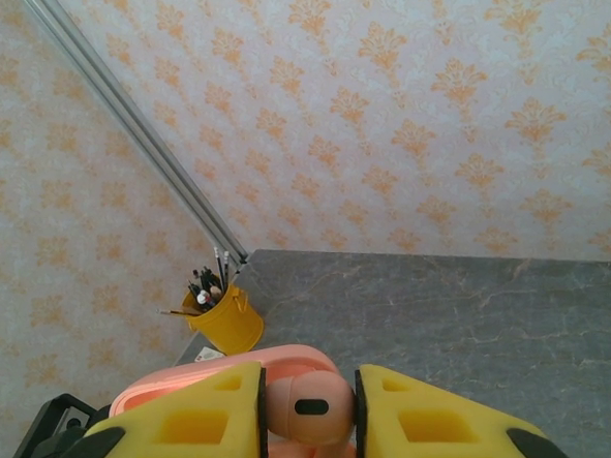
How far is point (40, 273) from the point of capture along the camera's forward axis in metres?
0.650

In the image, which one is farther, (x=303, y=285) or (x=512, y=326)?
(x=303, y=285)

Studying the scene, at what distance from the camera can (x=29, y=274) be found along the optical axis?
63.8cm

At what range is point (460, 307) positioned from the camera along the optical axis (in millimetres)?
566

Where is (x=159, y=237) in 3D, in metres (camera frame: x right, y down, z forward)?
(-0.292, 0.017, 0.815)

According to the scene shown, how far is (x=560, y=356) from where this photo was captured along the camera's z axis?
45.7cm

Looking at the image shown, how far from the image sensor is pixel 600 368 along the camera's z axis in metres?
0.429

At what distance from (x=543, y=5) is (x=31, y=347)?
0.807 m

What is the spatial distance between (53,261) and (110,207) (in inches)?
5.16

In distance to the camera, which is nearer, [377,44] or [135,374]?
[377,44]

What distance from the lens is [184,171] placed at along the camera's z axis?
82.7cm

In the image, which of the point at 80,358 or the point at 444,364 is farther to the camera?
the point at 80,358

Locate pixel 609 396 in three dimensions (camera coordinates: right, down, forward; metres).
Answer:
(0.316, 0.174, 0.407)

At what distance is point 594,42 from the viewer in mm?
363

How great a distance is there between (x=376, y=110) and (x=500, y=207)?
212mm

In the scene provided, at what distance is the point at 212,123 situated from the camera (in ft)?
2.257

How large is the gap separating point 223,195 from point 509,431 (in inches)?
31.45
